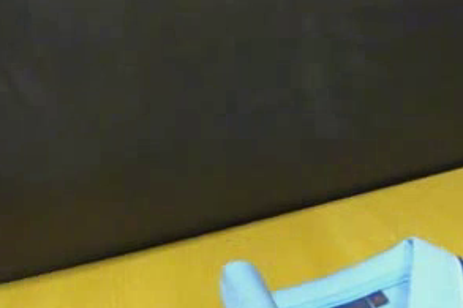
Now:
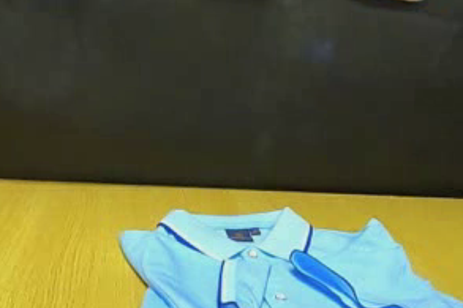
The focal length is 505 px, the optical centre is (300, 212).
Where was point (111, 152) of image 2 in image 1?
[124, 211]
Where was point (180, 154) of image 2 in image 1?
[227, 184]
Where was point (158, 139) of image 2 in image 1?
[185, 173]
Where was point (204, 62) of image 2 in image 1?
[210, 37]
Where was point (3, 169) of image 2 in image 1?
out of view
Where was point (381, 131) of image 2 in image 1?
out of view
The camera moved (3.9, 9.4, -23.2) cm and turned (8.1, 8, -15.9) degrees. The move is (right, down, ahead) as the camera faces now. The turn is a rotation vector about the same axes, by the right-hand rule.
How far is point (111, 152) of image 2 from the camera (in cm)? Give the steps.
Same point in image 1: (124, 211)
Lens distortion: too large to triangulate
Depth ≈ 61.4 cm
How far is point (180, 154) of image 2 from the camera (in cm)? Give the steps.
Same point in image 1: (227, 184)
Lens distortion: too large to triangulate
Depth ≈ 64.2 cm
